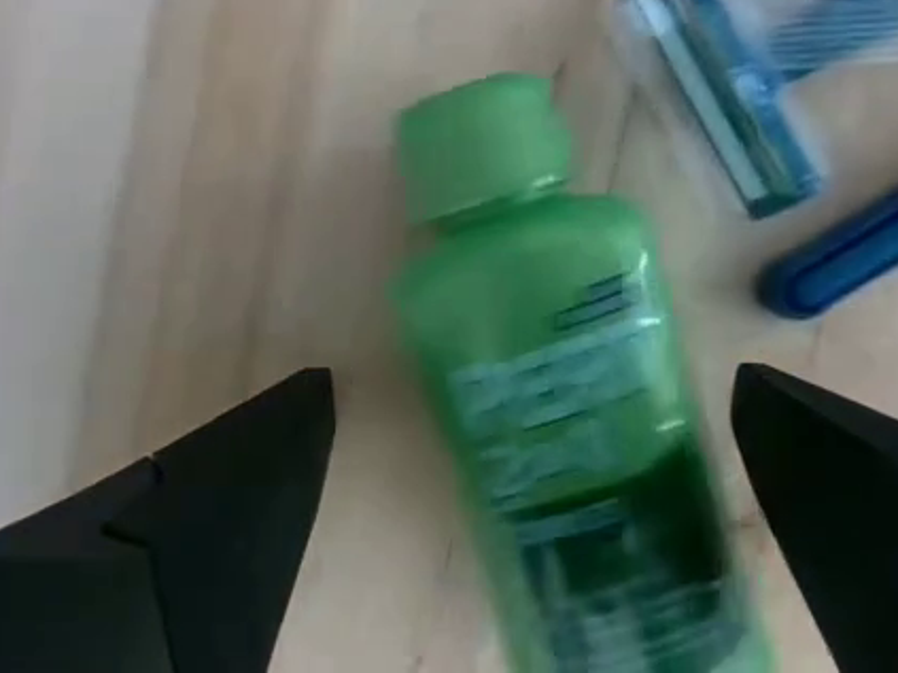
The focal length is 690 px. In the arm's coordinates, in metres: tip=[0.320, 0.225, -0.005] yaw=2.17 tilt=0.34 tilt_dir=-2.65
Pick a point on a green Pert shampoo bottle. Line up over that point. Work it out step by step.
Green Pert shampoo bottle: pixel (536, 298)
Spot straight below the gripper: (549, 406)
Error right in the image ≈ -0.006 m
Error up in the image ≈ 0.018 m
Image right, in the arm's axes = (cos(yaw), sin(yaw)) = (cos(2.17), sin(2.17)) = (-0.564, 0.826)
Image up, in the arm's axes = (-sin(yaw), cos(yaw)) = (-0.826, -0.564)
Move = error right × image right + error up × image up = -0.006 × (-0.564, 0.826) + 0.018 × (-0.826, -0.564) = (-0.011, -0.015) m
Target = tip + move = (0.320, 0.225) + (-0.011, -0.015) = (0.309, 0.210) m
Length of the move = √((-0.011)² + (-0.015)²) = 0.019 m
Lined up before the move (within 0.02 m)? 0.019 < 0.02, so yes
